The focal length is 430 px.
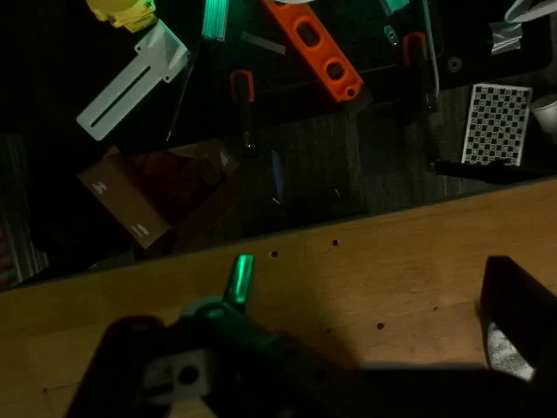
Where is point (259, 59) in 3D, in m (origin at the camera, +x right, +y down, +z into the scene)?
(-0.028, -0.228, 0.652)

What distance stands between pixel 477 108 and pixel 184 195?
41.36 inches

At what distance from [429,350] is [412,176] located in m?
1.03

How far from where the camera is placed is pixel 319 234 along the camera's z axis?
1.823 ft

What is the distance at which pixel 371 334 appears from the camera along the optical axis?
1.889 ft

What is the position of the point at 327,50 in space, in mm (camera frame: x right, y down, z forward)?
(69, -222, 595)

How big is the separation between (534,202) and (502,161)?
1.09 metres

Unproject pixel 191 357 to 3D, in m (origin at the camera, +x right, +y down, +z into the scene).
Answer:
(-0.023, 0.039, 0.112)

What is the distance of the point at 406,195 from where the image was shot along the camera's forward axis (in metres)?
1.54

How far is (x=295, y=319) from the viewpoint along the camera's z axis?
573 mm

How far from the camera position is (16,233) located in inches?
55.67

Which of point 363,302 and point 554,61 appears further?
point 554,61

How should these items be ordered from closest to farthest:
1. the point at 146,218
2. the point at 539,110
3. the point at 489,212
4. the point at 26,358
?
1. the point at 489,212
2. the point at 26,358
3. the point at 146,218
4. the point at 539,110

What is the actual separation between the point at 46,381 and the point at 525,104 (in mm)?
1601

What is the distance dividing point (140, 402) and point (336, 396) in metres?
0.04

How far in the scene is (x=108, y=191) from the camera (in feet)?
3.81

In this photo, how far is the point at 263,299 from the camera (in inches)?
22.49

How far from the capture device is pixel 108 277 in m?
0.58

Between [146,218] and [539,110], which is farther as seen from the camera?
[539,110]

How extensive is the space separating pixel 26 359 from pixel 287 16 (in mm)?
598

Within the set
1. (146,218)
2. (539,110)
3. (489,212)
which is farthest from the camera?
(539,110)

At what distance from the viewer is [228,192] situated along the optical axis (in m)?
1.31

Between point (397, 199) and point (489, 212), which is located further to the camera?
point (397, 199)
